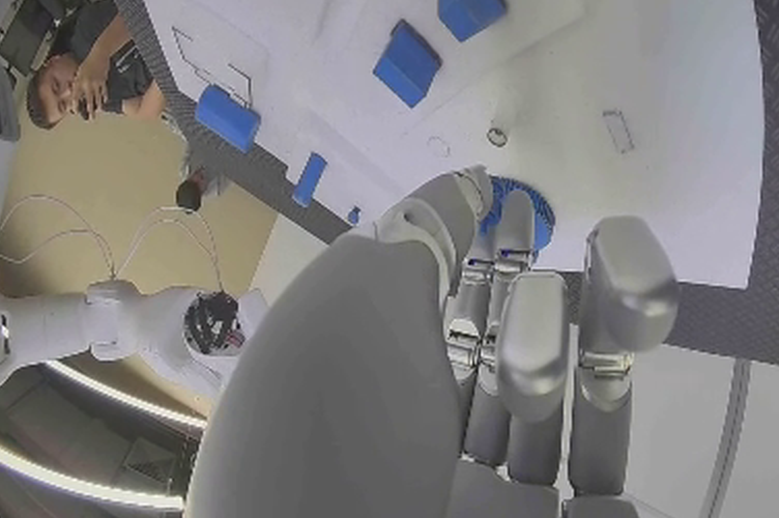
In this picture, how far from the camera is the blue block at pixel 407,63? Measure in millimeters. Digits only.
97

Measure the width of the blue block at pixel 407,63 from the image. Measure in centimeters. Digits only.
2.0

